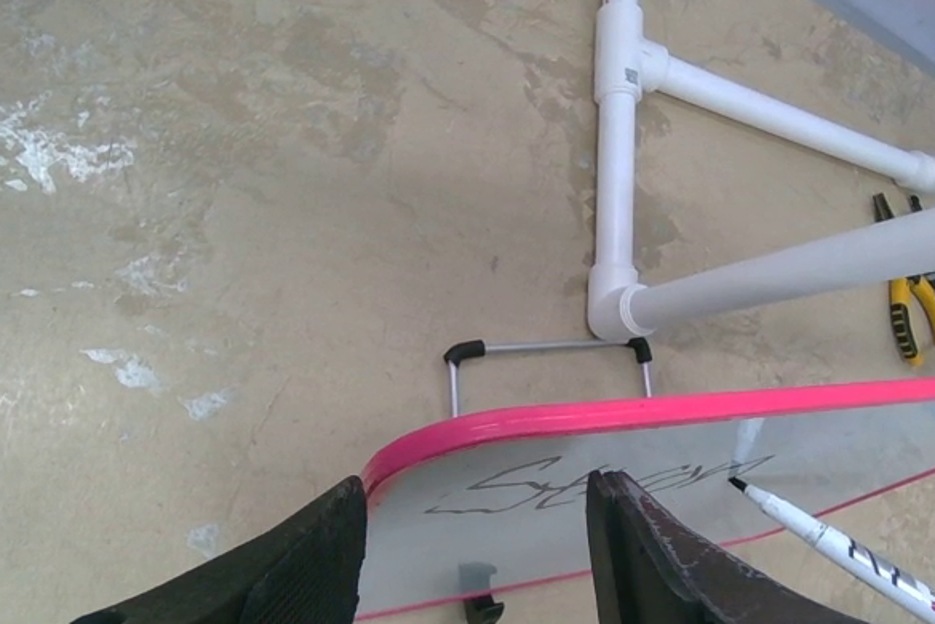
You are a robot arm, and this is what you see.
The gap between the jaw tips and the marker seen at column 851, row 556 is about 14.1 centimeters.
